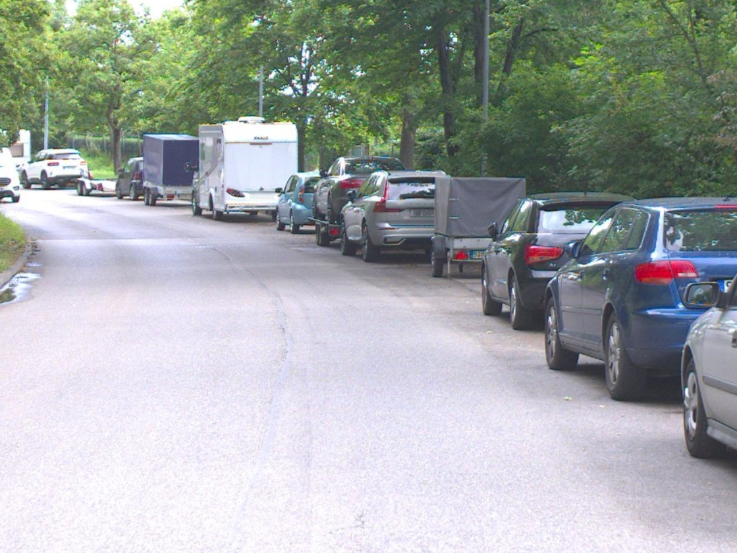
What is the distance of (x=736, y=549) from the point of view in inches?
385

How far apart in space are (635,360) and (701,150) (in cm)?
1183

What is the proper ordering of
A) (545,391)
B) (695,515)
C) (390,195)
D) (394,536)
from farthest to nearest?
(390,195), (545,391), (695,515), (394,536)

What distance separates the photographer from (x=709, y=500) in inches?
444

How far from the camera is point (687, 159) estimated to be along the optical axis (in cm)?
3141

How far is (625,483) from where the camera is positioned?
1189 cm

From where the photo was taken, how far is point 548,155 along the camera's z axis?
132 ft

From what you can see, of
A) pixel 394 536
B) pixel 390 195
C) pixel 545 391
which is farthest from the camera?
pixel 390 195

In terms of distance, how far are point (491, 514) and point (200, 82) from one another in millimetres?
68237

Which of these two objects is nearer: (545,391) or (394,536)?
(394,536)

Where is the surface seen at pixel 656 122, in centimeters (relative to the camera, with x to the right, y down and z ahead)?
(395, -208, 3077)

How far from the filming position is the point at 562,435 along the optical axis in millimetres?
14043

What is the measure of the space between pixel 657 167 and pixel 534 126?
953 cm

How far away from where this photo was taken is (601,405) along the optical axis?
52.3ft

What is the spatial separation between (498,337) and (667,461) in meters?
9.78

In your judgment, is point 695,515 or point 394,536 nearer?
point 394,536

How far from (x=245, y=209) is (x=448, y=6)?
20.2 meters

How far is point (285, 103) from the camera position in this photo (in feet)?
248

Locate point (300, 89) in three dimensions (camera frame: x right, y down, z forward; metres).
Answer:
(-2.33, -6.39, 77.57)

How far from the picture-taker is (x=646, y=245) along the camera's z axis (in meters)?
15.7

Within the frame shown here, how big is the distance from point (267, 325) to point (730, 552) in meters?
14.7

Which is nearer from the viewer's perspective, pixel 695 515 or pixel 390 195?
pixel 695 515

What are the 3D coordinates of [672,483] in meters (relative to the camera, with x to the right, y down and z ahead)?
(1.60, 1.08, 11.88)
